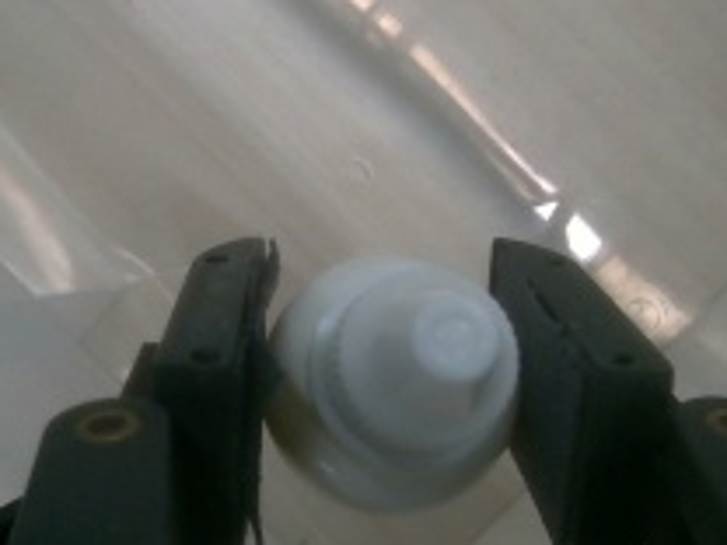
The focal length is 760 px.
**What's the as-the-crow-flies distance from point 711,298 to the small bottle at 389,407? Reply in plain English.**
As the crow flies, point 711,298 to the small bottle at 389,407 is 11.3 cm.

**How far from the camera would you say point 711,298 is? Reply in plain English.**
Point 711,298 appears at a camera distance of 16.6 cm.

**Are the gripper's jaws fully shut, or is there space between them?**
The jaws are partly open, with a white bottle between them.

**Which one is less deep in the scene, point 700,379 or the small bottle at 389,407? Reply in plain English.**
Of the two, point 700,379 and the small bottle at 389,407, the one nearest the camera is the small bottle at 389,407.

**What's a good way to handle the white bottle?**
Grip its sides gently and keep it upright.

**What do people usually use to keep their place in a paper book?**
A bookmark.

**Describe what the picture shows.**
A white bottle with a pointed cap sits between two dark gripper fingers, above a pale surface with shiny clear plastic.

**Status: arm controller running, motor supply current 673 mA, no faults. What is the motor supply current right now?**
The motor supply current is 673 mA.

